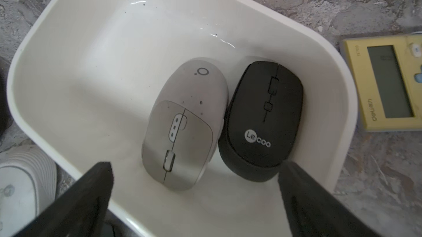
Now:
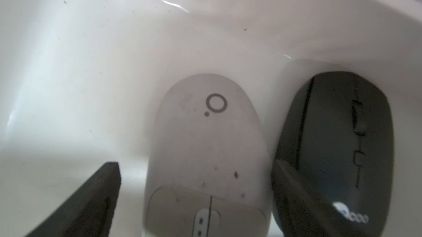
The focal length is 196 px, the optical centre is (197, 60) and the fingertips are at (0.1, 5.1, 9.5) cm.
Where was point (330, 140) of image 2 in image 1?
[252, 95]
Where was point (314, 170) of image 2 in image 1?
[239, 108]
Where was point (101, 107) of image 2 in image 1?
[130, 67]
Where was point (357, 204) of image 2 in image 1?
[262, 133]
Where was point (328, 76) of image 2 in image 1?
[261, 63]
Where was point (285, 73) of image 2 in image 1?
[241, 63]
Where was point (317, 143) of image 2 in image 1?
[244, 96]
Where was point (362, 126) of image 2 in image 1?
[273, 89]
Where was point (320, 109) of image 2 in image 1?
[250, 78]
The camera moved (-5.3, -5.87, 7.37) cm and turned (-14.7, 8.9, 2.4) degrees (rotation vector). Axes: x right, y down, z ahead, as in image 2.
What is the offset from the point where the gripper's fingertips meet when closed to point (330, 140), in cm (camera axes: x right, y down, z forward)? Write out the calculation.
In image 1: (252, 95)
Lens distortion: small
With the camera's turn undone = (252, 95) rotated by (14.7, -8.9, -2.4) degrees = (220, 42)
Disparity in x = 220 - 330 = -110 px
Pixels from centre = 220 - 197 = 23 px
Depth = (focal length × move right - pixels from centre × move ahead) / disparity = (196 × (-5.3) - 23 × 7.37) / (-110) = (-1038.8 - 169.51) / (-110) = -1208.31 / (-110) = 11.0 cm
Right of the camera ≈ 7.5 cm
Down from the camera ≈ 4.2 cm
From the fingertips = (right, down, depth) - fingertips = (7.5, 4.2, 11.0) - (0.1, 5.1, 9.5) = (7.4, -0.9, 1.5) cm
Would closing now pinch that exact spot? no
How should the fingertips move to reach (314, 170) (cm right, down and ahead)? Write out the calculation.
In image 1: (239, 108)
Lens distortion: small
With the camera's turn undone = (239, 108) rotated by (14.7, -8.9, -2.4) degrees = (208, 55)
Disparity in y = 55 - 170 = -115 px
Pixels from centre = 55 - 60 = -5 px
Depth = (focal length × move down - pixels from centre × move ahead) / disparity = (196 × (-5.87) - (-5) × 7.37) / (-115) = (-1150.52 - (-36.85)) / (-115) = -1113.67 / (-115) = 9.7 cm
Right of the camera ≈ 5.8 cm
Down from the camera ≈ 5.1 cm
From the fingertips = (right, down, depth) - fingertips = (5.8, 5.1, 9.7) - (0.1, 5.1, 9.5) = (5.7, 0.0, 0.2) cm
Would closing now pinch that exact spot? no
